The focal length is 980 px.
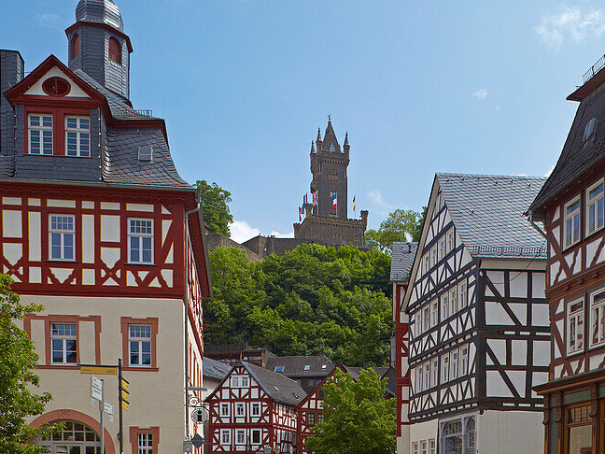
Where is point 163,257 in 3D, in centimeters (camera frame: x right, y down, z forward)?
(-459, 101, 3296)

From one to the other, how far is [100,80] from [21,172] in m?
7.84

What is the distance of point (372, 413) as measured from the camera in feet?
239

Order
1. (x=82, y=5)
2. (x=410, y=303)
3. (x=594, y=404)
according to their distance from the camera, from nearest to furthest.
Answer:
(x=594, y=404)
(x=82, y=5)
(x=410, y=303)

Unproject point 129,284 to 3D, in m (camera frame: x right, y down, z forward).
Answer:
(-5.66, 1.88, 32.61)

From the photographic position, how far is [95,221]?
32.8 metres

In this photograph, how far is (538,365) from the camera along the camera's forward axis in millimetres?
35648

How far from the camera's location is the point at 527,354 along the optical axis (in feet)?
118

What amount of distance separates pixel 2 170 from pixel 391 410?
49.8m

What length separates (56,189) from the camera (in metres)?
32.6

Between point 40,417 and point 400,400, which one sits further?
point 400,400

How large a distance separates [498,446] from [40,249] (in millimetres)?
17147

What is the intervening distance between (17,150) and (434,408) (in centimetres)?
2021

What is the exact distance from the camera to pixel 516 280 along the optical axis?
3623 cm

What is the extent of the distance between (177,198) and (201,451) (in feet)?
61.0

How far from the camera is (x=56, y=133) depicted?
1307 inches

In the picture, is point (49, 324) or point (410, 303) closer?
point (49, 324)

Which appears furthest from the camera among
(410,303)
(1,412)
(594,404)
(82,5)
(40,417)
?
(410,303)

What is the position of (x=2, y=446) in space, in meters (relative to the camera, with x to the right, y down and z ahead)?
(-5.87, 4.31, 19.63)

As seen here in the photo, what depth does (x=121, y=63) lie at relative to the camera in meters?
41.3

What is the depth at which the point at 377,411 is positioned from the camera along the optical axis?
2896 inches

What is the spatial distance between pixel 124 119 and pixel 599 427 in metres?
19.3

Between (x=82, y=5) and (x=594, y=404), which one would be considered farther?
(x=82, y=5)
